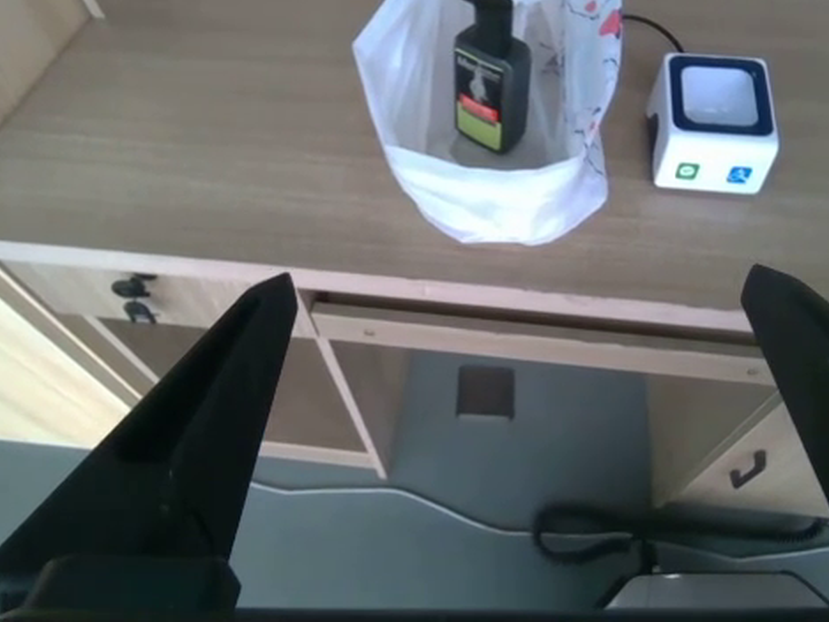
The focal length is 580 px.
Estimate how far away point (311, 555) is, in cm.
102.3
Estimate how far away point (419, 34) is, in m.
0.519
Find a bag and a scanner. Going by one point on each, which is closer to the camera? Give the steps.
Bag: pixel (481, 197), depth ≈ 41.8 cm
Scanner: pixel (714, 122), depth ≈ 48.6 cm
Compare the depths: 41.8 < 48.6
Answer: bag
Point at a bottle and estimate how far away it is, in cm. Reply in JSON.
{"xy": [485, 83], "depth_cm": 48.1}
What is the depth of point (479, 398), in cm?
115.8
